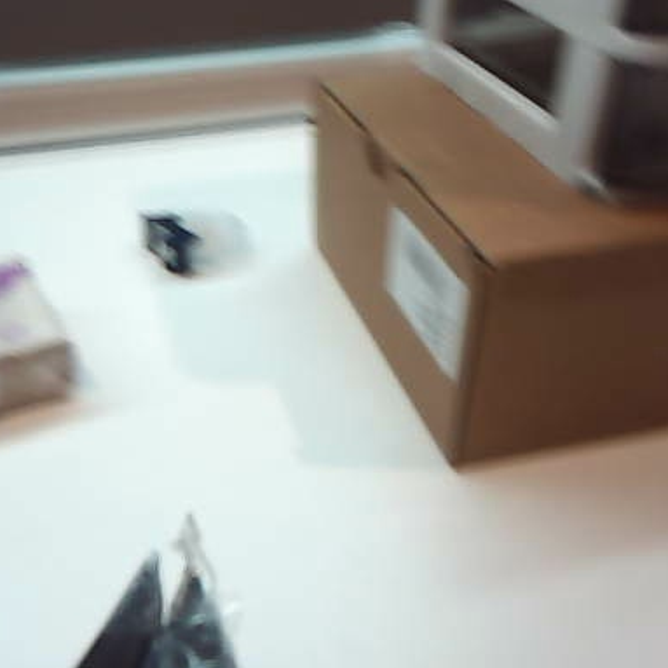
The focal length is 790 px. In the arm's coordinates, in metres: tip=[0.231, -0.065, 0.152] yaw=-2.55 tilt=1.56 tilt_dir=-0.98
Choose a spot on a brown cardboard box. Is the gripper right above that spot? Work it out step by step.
Brown cardboard box: pixel (538, 313)
Spot straight below the gripper: below the picture
Offset right in the picture ≈ 0.102 m
Offset up in the picture ≈ 0.163 m
Picture right, in the arm's axes = (cos(yaw), sin(yaw)) = (cos(-2.55), sin(-2.55)) = (-0.830, -0.558)
Picture up, in the arm's axes = (-sin(yaw), cos(yaw)) = (0.558, -0.830)
Move = offset right × picture right + offset up × picture up = 0.102 × (-0.830, -0.558) + 0.163 × (0.558, -0.830) = (0.006, -0.192) m
New position = tip + move = (0.231, -0.065) + (0.006, -0.192) = (0.237, -0.257) m
Distance to move = √(0.006² + (-0.192)²) = 0.192 m
Lined up (within 0.02 m)? 0.192 ≥ 0.02, so no
